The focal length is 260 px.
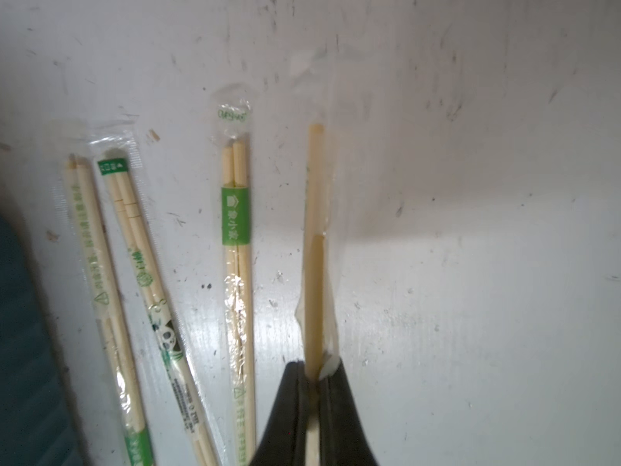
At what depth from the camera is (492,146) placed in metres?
0.130

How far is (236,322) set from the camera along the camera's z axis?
146 millimetres

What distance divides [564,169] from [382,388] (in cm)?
14.8

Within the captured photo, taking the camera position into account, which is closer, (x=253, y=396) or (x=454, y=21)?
(x=454, y=21)

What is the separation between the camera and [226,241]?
13.3cm

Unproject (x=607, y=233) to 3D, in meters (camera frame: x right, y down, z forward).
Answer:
(0.161, 0.000, 0.143)

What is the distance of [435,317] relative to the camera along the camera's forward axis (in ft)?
0.492

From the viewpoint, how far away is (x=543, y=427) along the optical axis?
17.0 centimetres

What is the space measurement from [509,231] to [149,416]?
0.229 meters

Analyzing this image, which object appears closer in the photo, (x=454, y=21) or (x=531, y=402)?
(x=454, y=21)

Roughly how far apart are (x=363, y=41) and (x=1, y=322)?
202mm

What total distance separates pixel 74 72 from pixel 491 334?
0.248 metres

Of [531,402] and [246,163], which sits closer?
[246,163]

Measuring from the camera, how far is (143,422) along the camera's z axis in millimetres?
157

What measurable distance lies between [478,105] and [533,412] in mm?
178

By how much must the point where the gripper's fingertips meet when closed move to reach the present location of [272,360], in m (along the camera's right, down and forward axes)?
(-0.022, 0.020, 0.056)

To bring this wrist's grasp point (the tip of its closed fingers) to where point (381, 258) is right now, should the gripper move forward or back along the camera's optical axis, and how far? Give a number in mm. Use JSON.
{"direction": "forward", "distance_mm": 45}

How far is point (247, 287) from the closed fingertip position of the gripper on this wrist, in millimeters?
61

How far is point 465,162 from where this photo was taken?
13.1cm

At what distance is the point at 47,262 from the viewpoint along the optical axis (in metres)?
0.134

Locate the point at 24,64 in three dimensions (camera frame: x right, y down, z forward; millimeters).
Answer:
(-128, -70, 114)

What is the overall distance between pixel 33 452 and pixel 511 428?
0.267 meters

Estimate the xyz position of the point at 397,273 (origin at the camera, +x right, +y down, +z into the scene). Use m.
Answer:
(0.047, 0.020, 0.143)

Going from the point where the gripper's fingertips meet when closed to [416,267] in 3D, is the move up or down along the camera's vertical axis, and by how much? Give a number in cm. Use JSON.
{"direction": "up", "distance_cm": 3.2}

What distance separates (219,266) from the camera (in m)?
0.138
